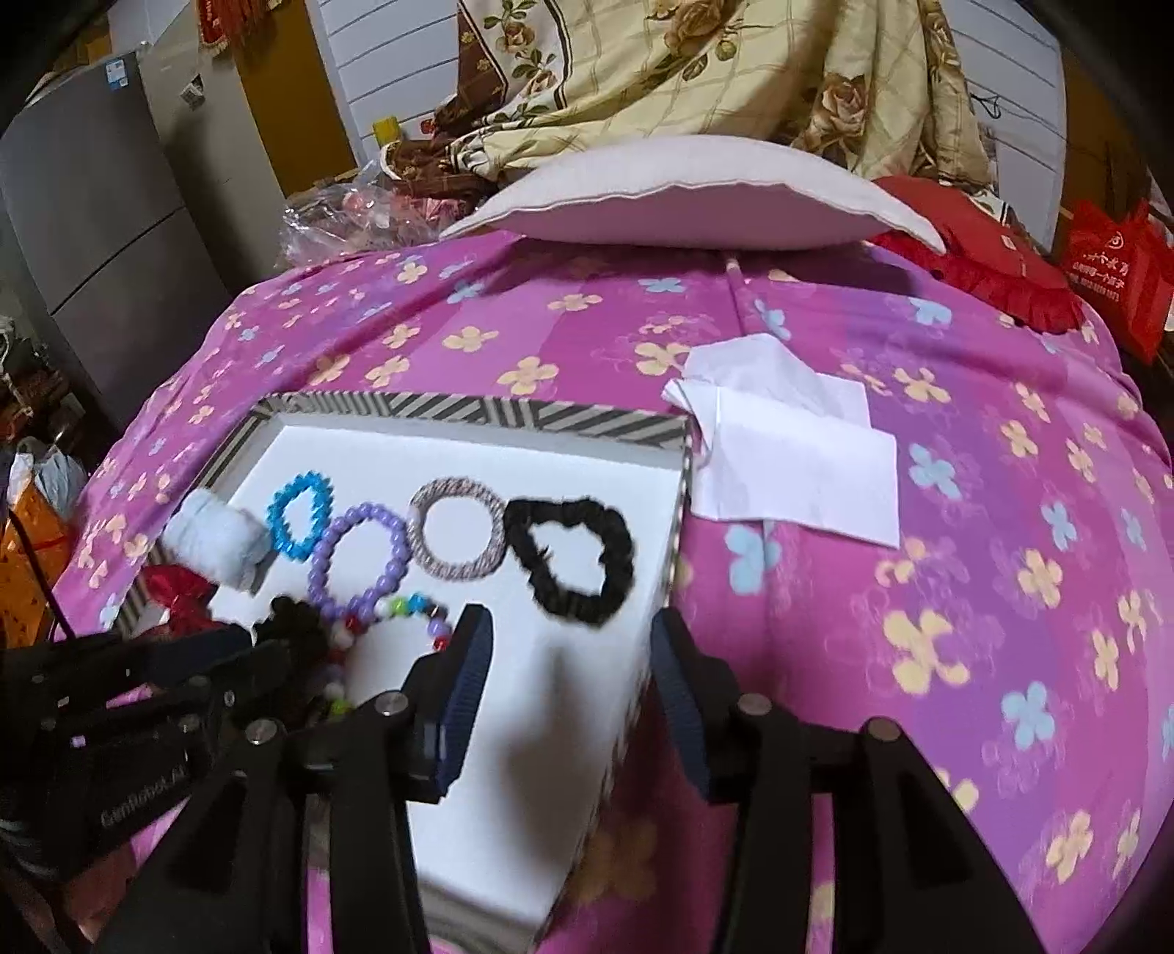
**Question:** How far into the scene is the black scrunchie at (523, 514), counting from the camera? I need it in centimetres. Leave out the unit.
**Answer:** 21.2

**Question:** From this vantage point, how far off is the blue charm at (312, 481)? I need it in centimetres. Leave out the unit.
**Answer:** 26.3

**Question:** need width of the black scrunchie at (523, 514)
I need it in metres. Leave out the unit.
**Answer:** 0.050

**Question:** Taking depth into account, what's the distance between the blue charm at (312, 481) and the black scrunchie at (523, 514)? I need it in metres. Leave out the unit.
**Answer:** 0.157

